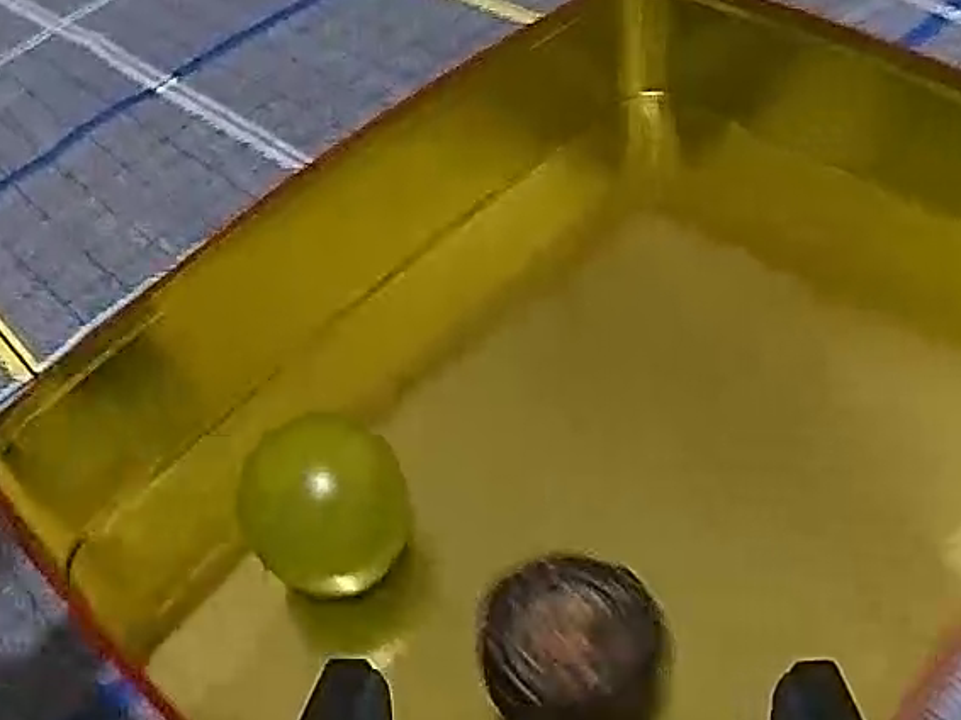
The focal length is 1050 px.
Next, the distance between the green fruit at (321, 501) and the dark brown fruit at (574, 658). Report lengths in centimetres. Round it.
~6 centimetres
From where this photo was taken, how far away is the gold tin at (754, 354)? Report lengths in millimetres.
I'd say 257 millimetres.
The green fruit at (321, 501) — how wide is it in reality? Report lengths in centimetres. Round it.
I'd estimate 4 centimetres.
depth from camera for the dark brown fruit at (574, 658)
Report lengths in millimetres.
About 185 millimetres.
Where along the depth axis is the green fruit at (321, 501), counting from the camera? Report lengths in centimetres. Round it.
20 centimetres or so.
